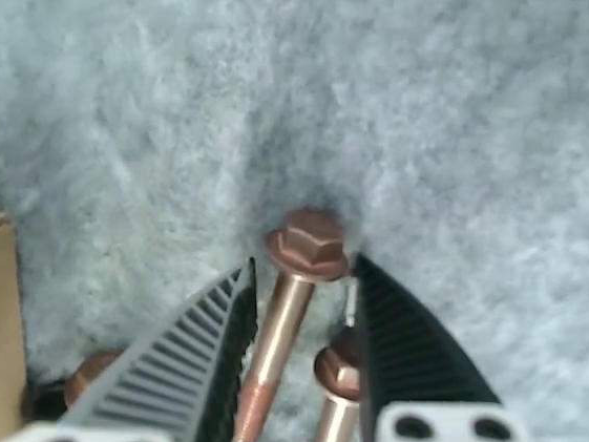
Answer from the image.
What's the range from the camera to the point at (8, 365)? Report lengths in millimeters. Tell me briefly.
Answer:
It's roughly 134 millimetres from the lens.
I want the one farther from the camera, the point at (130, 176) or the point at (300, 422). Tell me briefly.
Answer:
The point at (300, 422) lies farther out.
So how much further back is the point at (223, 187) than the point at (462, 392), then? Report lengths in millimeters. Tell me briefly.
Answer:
It's 33 millimetres deeper.
